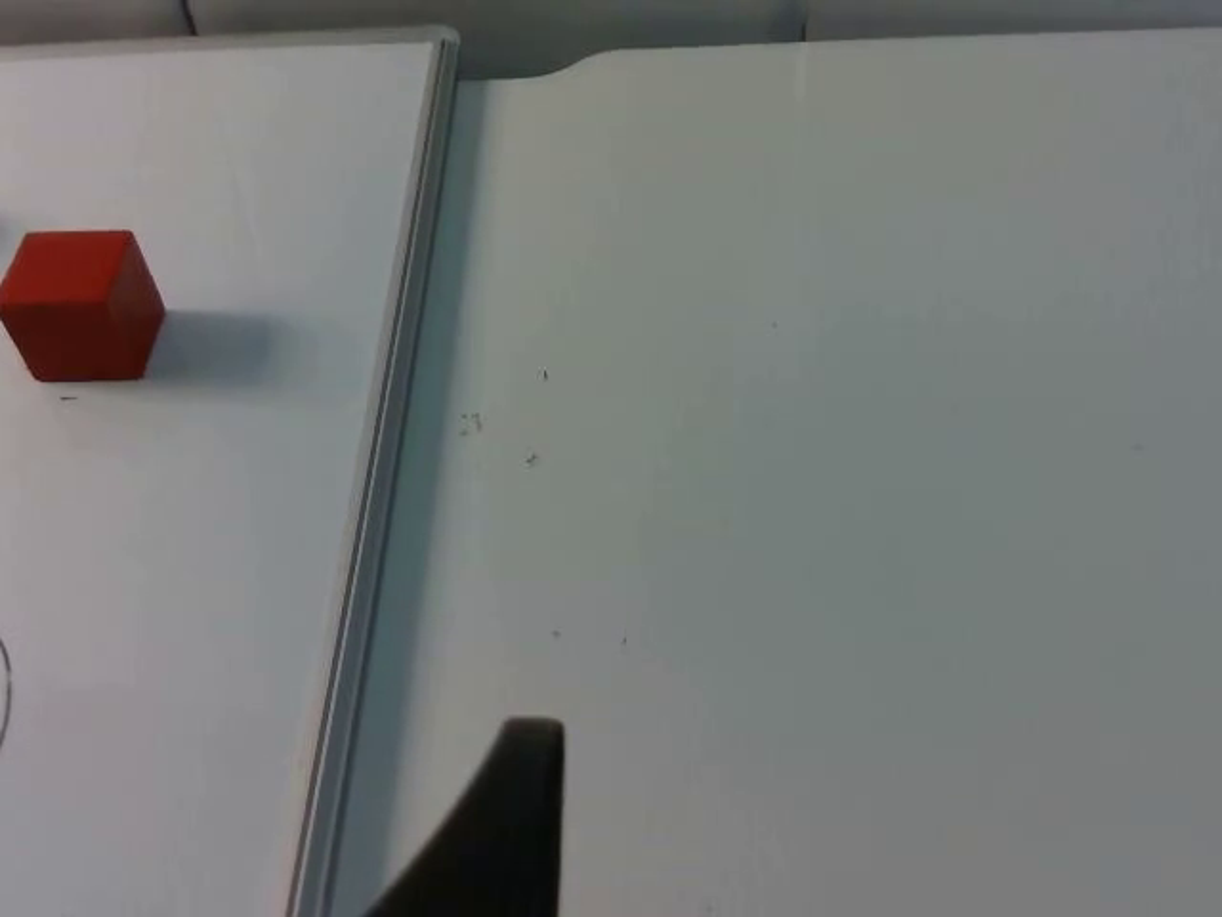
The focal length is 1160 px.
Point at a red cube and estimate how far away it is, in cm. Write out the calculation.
Position in the image: (81, 302)
Edges: (82, 232), (82, 381)
Apparent span = 381 - 232 = 149 px
Physical span ≈ 6.7 cm
Distance from the camera = focal length · physical span / apparent span = 1160 · 6.7 / 149 = 52.2 cm
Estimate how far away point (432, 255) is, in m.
0.608
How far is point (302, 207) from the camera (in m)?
0.626
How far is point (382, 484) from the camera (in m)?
0.500
